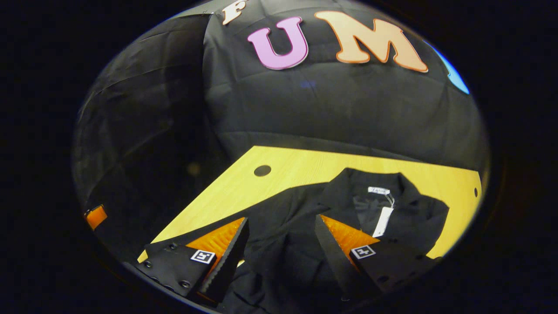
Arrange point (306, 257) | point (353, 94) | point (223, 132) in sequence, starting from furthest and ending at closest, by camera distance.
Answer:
point (223, 132) > point (353, 94) > point (306, 257)

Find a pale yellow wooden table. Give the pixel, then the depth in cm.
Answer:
(314,168), 40.2 cm

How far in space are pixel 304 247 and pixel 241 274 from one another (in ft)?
0.391

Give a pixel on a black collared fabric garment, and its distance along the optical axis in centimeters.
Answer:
(305,226), 23.9 centimeters

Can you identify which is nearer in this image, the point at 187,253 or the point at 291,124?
the point at 187,253

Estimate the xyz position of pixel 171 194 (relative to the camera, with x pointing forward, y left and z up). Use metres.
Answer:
(0.687, 0.630, -0.158)

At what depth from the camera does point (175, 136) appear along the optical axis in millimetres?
639

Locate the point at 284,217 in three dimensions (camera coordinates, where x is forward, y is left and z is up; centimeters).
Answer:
(26.6, -1.6, -10.2)

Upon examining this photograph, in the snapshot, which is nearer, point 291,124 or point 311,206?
point 311,206

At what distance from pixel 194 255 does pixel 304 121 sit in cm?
62.9

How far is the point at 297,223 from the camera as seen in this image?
0.249 meters

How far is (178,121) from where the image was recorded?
62.1 cm

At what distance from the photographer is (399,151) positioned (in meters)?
0.396

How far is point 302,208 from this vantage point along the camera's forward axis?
27.8cm

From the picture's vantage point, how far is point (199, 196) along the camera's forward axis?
38.7 centimetres

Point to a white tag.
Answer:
(383, 220)

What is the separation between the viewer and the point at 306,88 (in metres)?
0.471

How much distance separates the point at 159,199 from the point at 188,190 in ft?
0.736

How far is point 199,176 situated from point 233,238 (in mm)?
902

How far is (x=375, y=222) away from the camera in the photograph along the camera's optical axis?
0.207m
